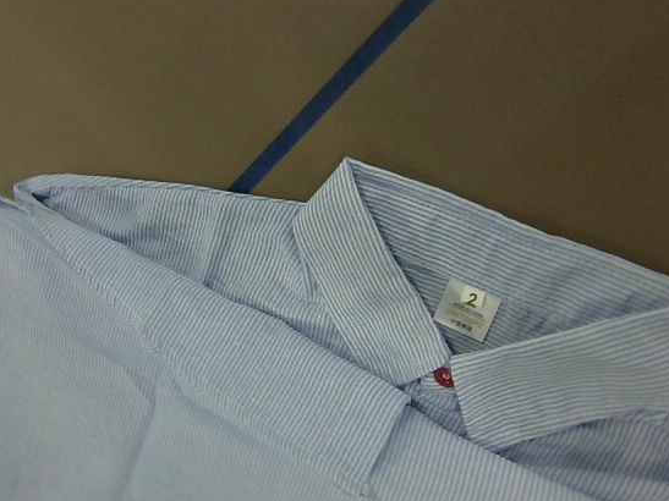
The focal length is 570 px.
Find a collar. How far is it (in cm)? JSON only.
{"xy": [618, 353], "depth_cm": 24.5}
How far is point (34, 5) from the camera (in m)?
0.34
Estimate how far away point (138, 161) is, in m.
0.33
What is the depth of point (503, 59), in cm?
24.8
